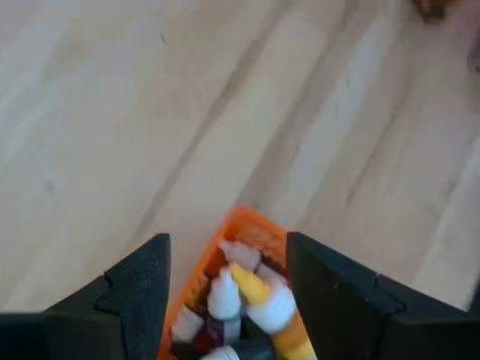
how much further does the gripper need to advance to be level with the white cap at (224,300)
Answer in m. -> 0.049 m or so.
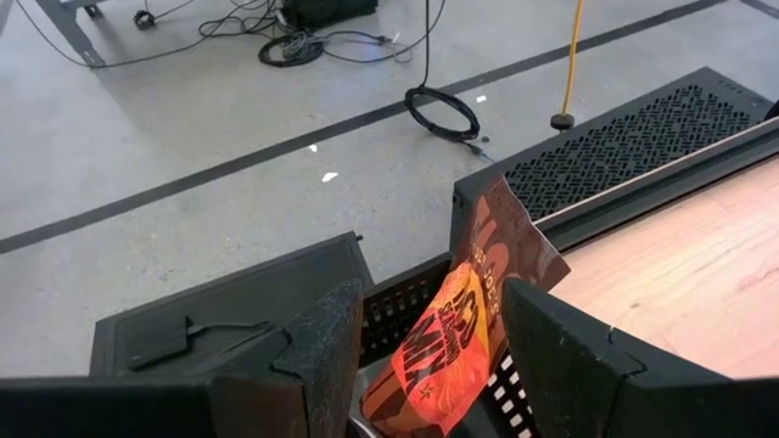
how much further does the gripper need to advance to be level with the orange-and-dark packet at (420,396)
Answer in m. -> 0.028 m or so.
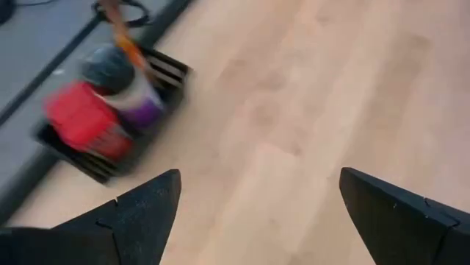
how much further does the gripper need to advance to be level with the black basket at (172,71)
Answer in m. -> 0.206 m or so.
